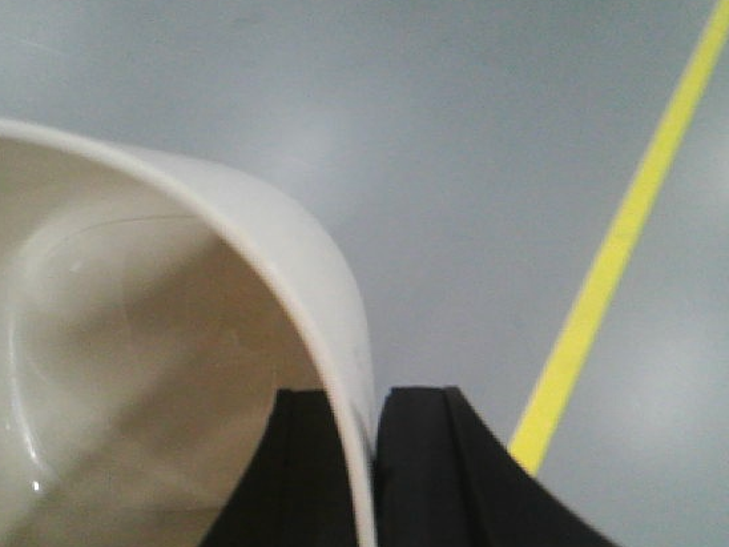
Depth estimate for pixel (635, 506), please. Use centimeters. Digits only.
106
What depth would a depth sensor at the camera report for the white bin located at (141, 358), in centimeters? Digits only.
19
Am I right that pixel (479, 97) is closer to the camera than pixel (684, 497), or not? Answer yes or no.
no
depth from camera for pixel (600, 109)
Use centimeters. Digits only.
164
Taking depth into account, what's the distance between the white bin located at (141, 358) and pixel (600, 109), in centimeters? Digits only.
164
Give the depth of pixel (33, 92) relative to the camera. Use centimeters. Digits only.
156
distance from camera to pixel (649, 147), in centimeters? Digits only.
157
